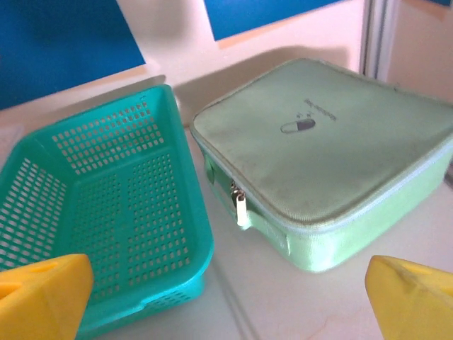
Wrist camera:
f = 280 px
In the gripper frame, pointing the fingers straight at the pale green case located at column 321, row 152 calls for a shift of 0.096m to the right and 0.040m down.
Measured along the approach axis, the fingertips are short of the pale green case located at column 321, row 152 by 0.195m.
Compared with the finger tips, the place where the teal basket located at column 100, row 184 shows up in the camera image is higher.
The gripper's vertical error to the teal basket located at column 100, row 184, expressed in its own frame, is 0.164m down.
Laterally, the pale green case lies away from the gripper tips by 0.096m to the right.
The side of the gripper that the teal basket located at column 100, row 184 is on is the left.
